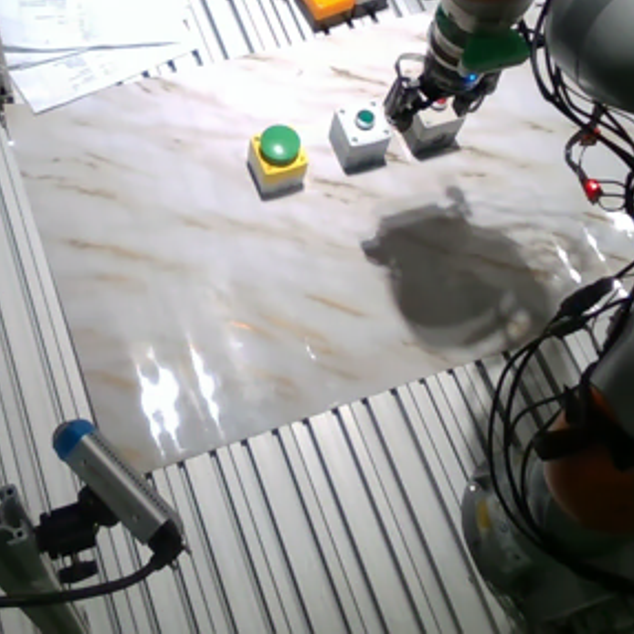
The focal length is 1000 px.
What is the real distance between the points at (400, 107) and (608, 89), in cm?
41.9
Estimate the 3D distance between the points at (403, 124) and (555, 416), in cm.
46.7
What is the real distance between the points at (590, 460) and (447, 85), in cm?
48.7
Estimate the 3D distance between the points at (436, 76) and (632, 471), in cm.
52.2
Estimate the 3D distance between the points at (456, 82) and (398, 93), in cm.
7.6
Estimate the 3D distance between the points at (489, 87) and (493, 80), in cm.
1.5
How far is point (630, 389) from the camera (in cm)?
90.9
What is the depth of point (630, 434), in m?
0.91
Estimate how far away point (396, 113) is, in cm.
127.1
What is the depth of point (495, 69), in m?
1.26
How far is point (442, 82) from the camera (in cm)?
121.7
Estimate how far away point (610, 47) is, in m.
0.84
